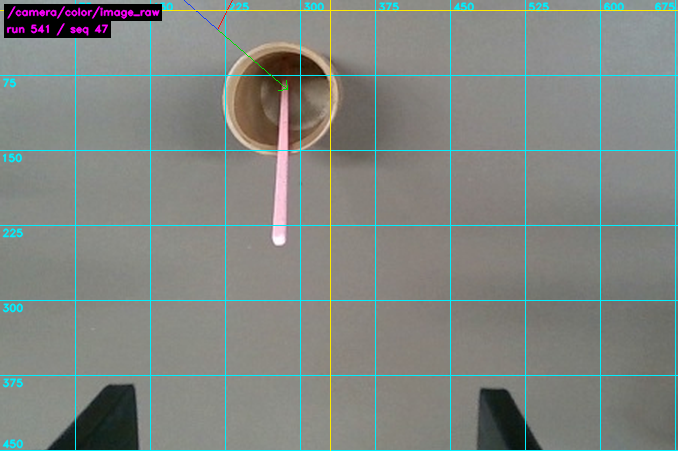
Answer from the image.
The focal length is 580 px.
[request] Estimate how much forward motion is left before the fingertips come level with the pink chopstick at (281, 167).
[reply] about 23.2 centimeters
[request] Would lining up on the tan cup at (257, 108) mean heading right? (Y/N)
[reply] N
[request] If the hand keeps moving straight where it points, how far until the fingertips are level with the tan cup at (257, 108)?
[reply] about 34.4 centimeters
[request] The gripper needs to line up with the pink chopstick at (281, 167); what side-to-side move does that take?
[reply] 3.4 centimeters left
